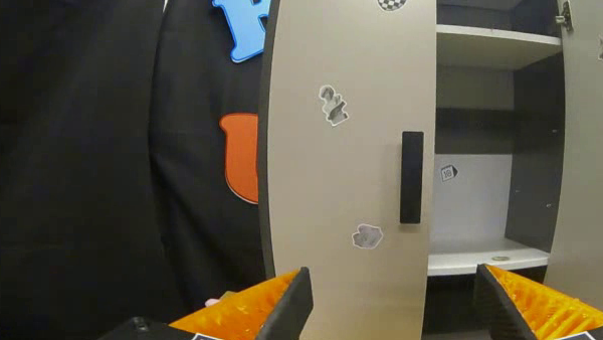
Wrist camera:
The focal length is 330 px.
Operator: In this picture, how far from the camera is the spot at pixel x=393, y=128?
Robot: 46.0cm
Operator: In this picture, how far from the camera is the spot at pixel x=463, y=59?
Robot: 57.5cm
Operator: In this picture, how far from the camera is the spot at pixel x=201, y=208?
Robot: 106.1cm
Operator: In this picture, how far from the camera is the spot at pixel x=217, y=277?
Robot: 111.6cm
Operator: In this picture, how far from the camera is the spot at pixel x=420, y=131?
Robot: 45.2cm
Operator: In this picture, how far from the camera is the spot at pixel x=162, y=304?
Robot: 100.8cm
